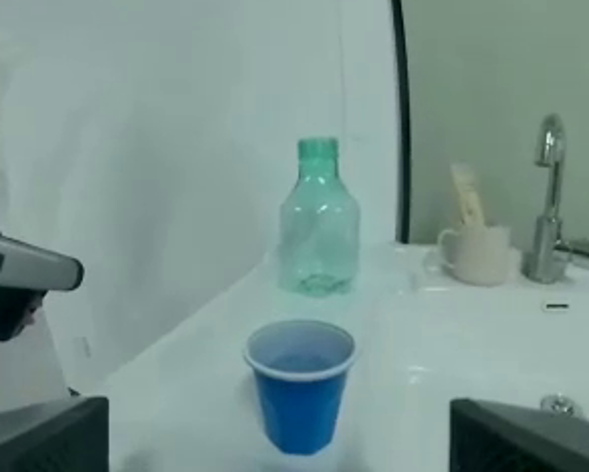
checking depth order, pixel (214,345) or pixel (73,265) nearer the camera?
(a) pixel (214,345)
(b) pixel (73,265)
(b) pixel (73,265)
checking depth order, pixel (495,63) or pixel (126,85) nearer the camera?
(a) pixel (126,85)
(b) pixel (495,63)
(b) pixel (495,63)
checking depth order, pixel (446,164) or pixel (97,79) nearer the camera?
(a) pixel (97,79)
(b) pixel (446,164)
(b) pixel (446,164)
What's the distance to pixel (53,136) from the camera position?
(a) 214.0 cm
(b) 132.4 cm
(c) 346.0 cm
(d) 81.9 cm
(d) 81.9 cm
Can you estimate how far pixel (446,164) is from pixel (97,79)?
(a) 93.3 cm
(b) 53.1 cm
(a) 93.3 cm
